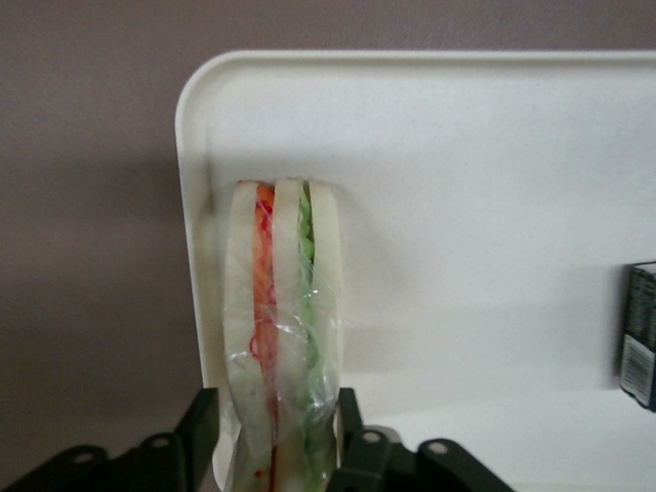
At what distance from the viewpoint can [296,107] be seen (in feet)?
0.624

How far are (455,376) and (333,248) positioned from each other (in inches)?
4.85

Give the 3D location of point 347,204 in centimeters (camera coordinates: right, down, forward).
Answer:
(0.9, -2.4, 20.2)

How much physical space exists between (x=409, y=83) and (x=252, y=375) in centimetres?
14.6

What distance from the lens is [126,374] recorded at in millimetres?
235

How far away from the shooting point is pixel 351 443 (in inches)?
4.15

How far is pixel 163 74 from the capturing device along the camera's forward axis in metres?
0.189

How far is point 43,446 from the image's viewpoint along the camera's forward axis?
0.251 m

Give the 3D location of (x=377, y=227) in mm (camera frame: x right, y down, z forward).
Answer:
(24, -12, 205)

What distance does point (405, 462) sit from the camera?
104 mm

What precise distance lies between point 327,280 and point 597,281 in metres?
0.154

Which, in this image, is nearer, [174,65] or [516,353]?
[174,65]

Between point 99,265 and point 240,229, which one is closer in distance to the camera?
point 240,229

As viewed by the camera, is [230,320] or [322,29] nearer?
[230,320]

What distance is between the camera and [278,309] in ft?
0.482

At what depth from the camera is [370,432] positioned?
0.368ft

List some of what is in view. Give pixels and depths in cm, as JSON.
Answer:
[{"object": "sandwich", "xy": [279, 337], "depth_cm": 14.5}]

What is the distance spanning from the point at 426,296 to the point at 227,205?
116mm
